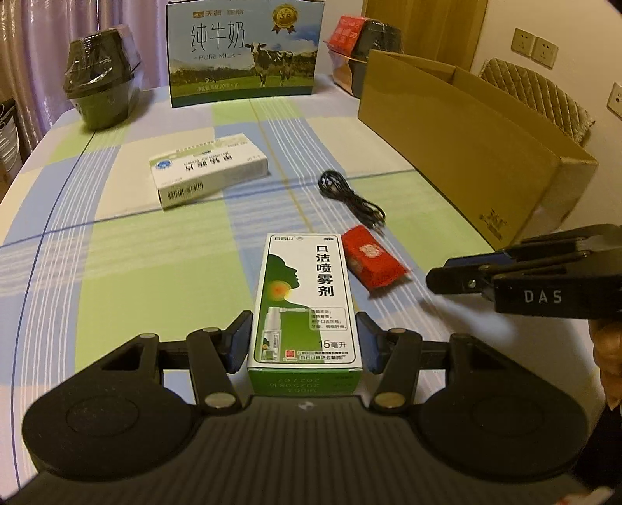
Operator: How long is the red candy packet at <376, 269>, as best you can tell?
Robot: 56 mm
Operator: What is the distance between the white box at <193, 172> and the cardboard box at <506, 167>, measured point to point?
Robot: 316 mm
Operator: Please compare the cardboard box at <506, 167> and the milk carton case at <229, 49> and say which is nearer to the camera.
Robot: the cardboard box
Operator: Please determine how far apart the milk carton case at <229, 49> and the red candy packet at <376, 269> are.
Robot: 440 mm
